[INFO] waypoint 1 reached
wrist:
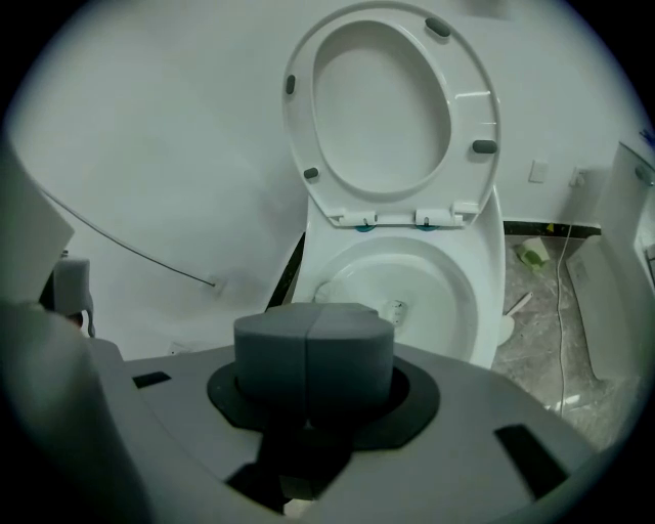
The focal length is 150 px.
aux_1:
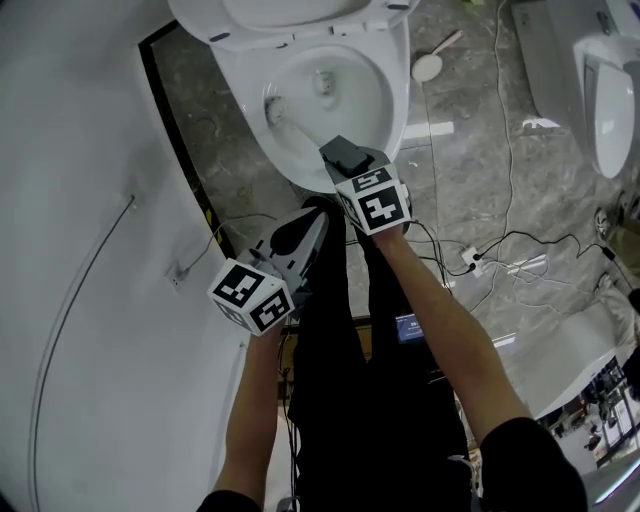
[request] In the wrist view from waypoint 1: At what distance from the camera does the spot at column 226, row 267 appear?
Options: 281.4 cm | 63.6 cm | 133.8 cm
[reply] 63.6 cm
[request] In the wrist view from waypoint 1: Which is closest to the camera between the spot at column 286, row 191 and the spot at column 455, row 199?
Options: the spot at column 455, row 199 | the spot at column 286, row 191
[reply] the spot at column 455, row 199
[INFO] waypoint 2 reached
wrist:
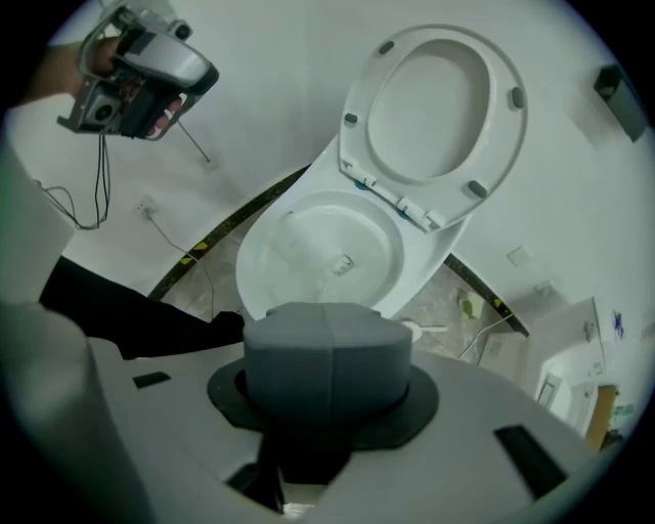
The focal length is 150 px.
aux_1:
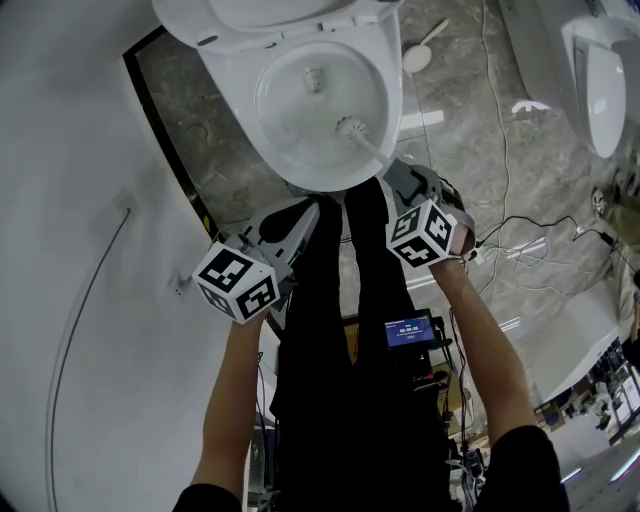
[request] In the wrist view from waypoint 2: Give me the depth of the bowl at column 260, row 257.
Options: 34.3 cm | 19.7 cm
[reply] 34.3 cm
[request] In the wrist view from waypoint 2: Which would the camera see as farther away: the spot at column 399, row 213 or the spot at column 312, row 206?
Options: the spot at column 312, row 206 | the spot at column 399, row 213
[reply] the spot at column 312, row 206
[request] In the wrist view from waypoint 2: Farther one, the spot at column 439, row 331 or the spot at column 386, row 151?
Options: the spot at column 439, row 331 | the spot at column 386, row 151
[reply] the spot at column 439, row 331
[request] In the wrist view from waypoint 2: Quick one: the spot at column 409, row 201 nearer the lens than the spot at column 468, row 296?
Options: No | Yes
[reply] Yes
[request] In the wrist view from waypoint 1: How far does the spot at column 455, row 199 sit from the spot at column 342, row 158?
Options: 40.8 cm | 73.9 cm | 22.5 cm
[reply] 22.5 cm
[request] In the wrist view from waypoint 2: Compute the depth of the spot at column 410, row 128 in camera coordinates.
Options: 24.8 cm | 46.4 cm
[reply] 24.8 cm
